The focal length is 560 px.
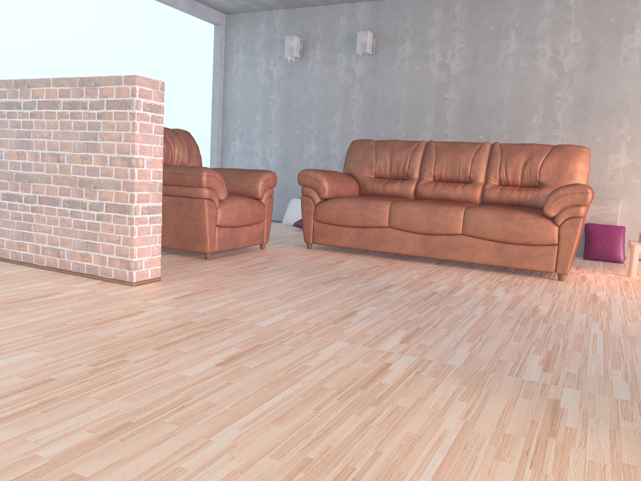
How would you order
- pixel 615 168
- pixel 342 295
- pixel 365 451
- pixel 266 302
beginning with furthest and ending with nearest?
pixel 615 168 > pixel 342 295 > pixel 266 302 > pixel 365 451

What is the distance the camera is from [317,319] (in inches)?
95.3

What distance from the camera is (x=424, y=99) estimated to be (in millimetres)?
5766

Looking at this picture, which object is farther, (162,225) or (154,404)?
(162,225)

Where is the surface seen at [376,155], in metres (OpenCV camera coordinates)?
(0.50, -0.77, 4.98)

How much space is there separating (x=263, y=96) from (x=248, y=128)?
1.37 ft

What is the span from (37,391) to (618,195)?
198 inches

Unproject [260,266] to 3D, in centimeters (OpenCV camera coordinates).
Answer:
(-40, 17, 364)

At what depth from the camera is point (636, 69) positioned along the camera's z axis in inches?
193

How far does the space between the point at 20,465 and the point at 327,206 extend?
11.2 ft

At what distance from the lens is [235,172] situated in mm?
4394

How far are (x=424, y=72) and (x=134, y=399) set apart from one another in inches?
198

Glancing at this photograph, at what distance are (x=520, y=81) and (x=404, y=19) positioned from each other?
1.39 m

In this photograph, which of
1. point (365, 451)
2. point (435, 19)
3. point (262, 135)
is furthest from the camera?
point (262, 135)

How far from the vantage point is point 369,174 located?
4997mm

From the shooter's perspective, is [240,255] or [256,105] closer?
[240,255]

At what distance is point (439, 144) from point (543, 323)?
255 cm

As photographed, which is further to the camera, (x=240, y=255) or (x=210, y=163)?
(x=210, y=163)

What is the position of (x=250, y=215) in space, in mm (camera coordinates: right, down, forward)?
(-519, -182, 4088)

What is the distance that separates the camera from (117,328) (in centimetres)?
212

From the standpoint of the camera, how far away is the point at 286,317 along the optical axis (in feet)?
7.95

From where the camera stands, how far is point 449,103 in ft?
18.6

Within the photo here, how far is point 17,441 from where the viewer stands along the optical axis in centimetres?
124
